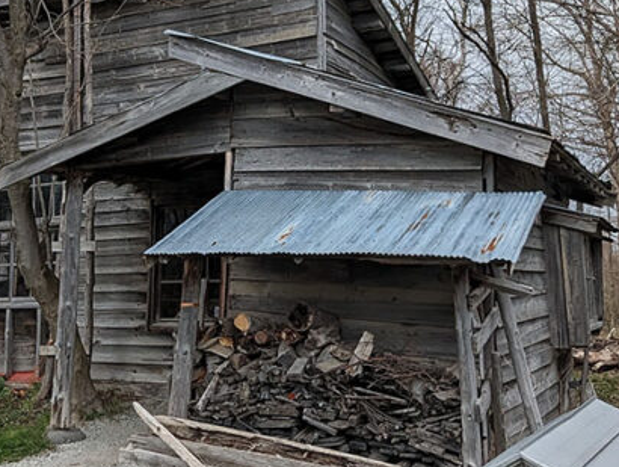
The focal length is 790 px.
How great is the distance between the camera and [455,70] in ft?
81.3

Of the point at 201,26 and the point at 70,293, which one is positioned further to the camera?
the point at 201,26

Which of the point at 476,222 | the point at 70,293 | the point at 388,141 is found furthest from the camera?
the point at 70,293

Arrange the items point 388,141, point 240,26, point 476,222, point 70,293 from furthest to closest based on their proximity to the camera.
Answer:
point 240,26 → point 70,293 → point 388,141 → point 476,222

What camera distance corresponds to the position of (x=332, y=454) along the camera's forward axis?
20.6 ft

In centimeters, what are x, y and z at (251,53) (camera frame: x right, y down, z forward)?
(-59, -180, 766)

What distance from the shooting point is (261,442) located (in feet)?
21.8

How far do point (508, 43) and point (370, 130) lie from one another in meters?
17.4

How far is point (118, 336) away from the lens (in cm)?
1193

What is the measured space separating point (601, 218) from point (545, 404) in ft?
10.5

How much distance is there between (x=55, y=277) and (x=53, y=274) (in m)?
0.11

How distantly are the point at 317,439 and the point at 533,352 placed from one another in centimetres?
283

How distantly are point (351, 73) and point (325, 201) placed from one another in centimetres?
474

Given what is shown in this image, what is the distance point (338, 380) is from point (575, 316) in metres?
3.77

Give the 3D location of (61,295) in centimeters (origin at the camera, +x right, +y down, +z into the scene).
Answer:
(-301, 73, 935)

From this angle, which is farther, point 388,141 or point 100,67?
point 100,67

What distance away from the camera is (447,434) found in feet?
21.9

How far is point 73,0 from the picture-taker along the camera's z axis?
11099mm

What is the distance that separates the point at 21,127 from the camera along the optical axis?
1258 cm

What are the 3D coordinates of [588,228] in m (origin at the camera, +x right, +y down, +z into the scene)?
(3.33, -0.10, 9.94)

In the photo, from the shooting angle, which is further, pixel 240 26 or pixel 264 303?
pixel 240 26

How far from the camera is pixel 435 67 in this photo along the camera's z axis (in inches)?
1000

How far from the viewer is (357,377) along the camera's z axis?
7.04 metres
